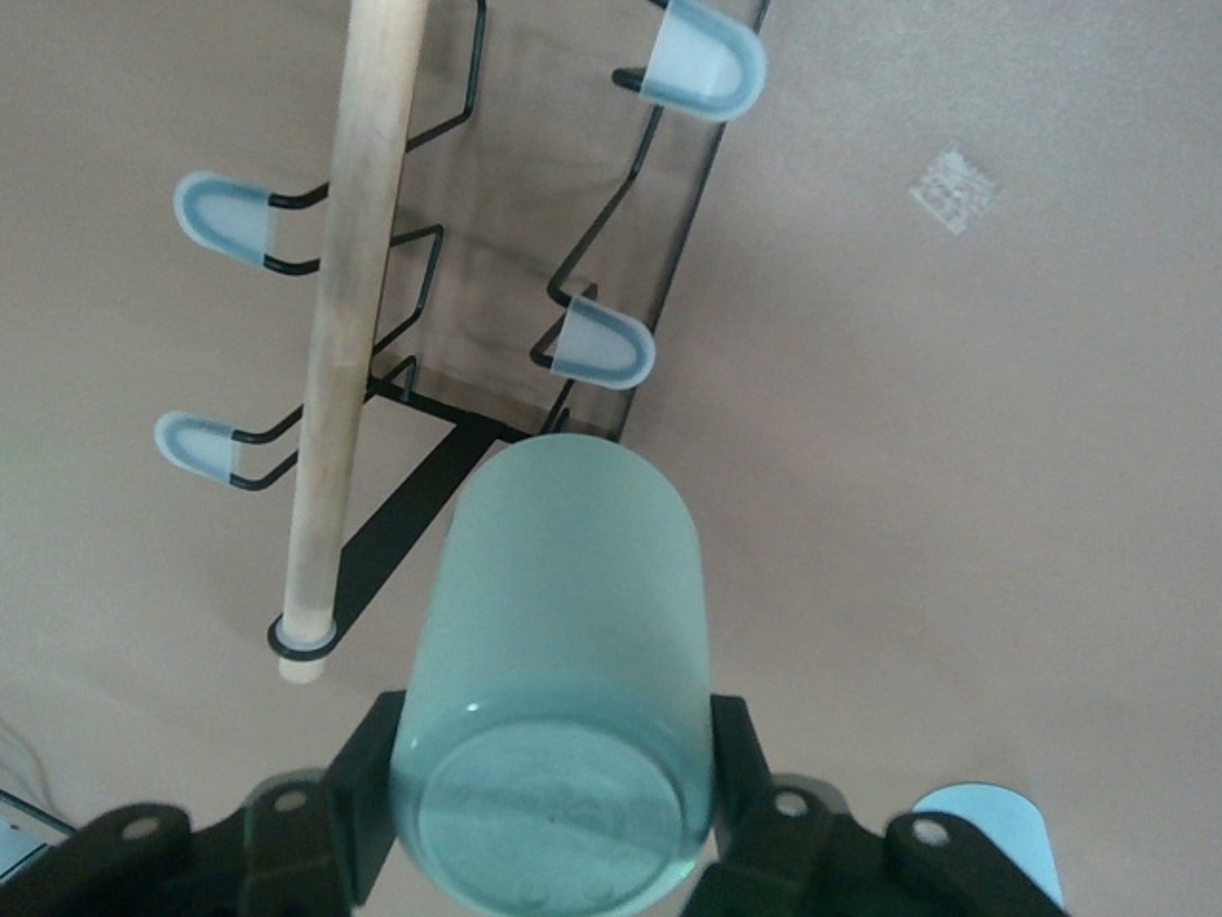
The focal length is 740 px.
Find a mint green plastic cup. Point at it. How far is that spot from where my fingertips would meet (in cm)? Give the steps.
Where the fingertips would meet: pixel (567, 730), depth ≈ 16.4 cm
Mint green plastic cup: pixel (554, 759), depth ≈ 11.7 cm
Forward = object depth - fingertip depth = 11.7 - 16.4 = -4.7 cm
Right of the fingertips ≈ 0.1 cm
Down from the fingertips ≈ -1.2 cm
Straight-line distance = √(forward² + right² + down²) = √((-4.7)² + 0.1² + (-1.2)²) = 4.9 cm
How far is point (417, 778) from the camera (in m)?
0.122
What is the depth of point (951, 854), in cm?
9.9
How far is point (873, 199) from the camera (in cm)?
29.6
